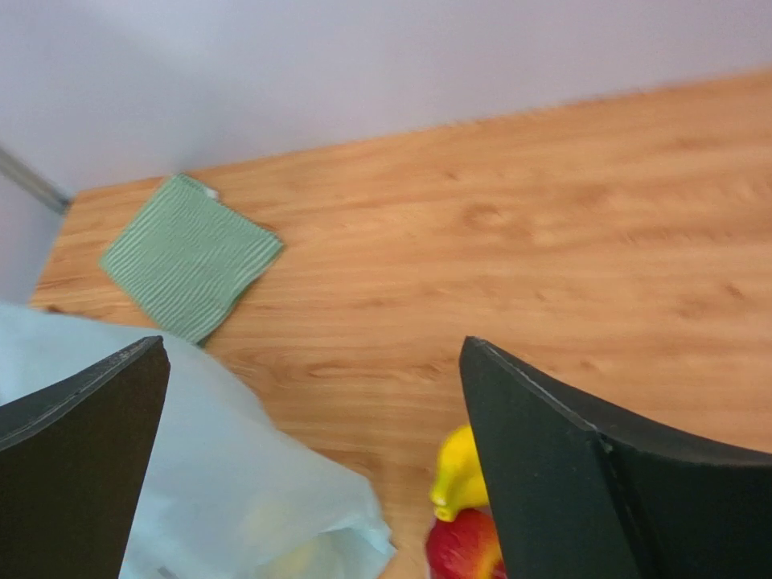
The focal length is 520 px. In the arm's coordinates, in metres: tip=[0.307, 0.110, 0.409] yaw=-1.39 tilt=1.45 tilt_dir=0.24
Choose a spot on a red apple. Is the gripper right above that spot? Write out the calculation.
Red apple: at (461, 545)
Spot straight below the gripper: (489, 524)
Gap right in the picture ≈ -0.014 m
Gap up in the picture ≈ -0.023 m
Picture right, in the arm's axes = (cos(yaw), sin(yaw)) = (cos(-1.39), sin(-1.39)) = (0.180, -0.984)
Picture up, in the arm's axes = (-sin(yaw), cos(yaw)) = (0.984, 0.180)
Move = gap right × picture right + gap up × picture up = -0.014 × (0.180, -0.984) + (-0.023) × (0.984, 0.180) = (-0.025, 0.010) m
New position = tip + move = (0.307, 0.110) + (-0.025, 0.010) = (0.282, 0.120) m
Length of the move = √((-0.025)² + 0.010²) = 0.027 m
Lined up (within 0.02 m)? 0.027 ≥ 0.02, so no
